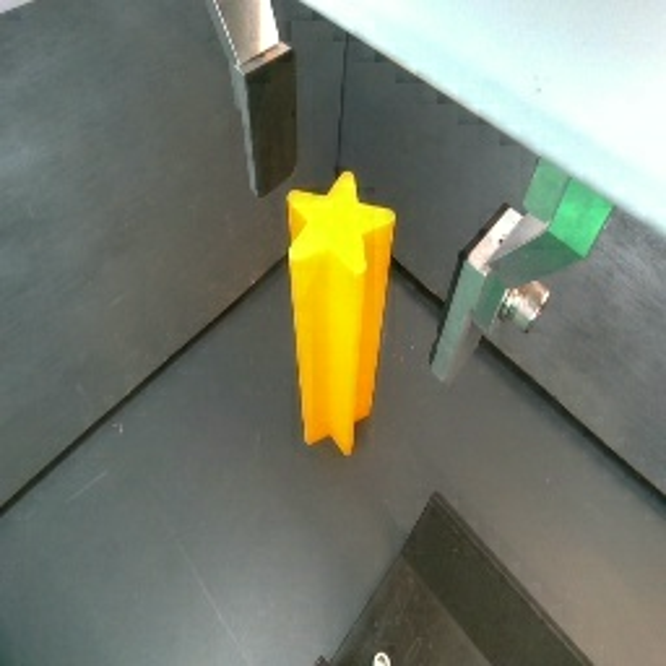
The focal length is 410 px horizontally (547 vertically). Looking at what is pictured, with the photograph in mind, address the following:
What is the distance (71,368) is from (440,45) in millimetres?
311

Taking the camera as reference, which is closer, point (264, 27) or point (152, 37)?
point (264, 27)

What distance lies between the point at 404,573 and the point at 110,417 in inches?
9.27

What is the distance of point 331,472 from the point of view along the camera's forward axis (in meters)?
0.30

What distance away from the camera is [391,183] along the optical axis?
1.242 ft

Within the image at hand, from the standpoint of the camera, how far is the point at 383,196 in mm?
385

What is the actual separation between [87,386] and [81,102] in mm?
155

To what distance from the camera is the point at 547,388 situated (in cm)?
30.9

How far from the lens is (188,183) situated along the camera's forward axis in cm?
33.2

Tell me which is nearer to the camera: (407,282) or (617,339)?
(617,339)

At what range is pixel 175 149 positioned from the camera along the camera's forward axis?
1.069 ft

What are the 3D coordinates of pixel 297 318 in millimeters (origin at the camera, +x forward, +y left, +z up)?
(210, 14, 7)

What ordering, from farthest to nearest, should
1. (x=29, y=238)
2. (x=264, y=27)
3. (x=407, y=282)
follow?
(x=407, y=282) → (x=29, y=238) → (x=264, y=27)

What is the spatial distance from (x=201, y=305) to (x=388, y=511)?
0.20 metres

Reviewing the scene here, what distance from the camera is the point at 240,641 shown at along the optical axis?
24.8cm

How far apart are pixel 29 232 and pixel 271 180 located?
226 mm

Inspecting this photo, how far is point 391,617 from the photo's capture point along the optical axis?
0.25 metres

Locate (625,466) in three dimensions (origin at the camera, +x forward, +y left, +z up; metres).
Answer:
(0.293, -0.219, -0.072)

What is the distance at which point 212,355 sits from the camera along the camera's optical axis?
0.34m

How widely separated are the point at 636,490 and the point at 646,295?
104 mm

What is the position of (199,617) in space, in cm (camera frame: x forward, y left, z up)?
(25.4, 7.9, -13.3)

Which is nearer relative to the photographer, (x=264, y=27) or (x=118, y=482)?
(x=264, y=27)

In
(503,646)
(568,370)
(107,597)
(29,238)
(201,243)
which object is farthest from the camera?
(201,243)
